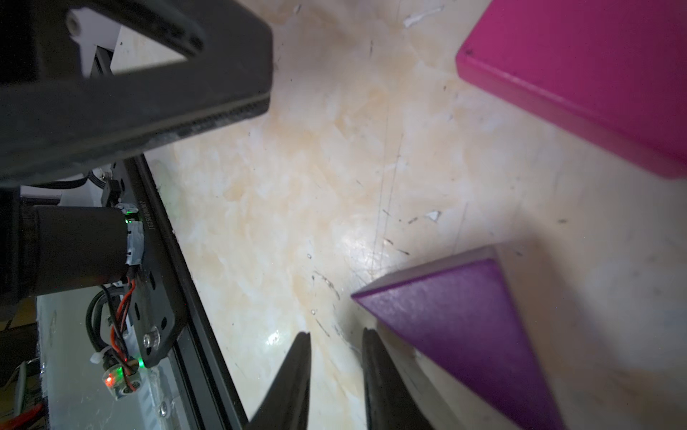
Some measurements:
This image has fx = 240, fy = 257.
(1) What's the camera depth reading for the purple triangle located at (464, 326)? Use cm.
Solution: 6 centimetres
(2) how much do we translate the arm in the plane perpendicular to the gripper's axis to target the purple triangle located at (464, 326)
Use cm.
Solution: 3 centimetres to the right, then 4 centimetres up
